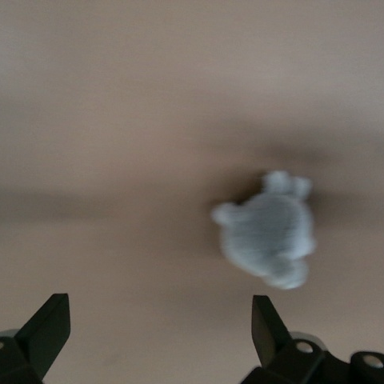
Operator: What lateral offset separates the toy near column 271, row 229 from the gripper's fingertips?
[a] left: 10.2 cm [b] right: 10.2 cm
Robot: b
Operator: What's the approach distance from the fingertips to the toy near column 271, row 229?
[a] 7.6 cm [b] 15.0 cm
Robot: b
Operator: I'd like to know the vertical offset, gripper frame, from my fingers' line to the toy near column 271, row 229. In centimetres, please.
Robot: up: 1.4 cm
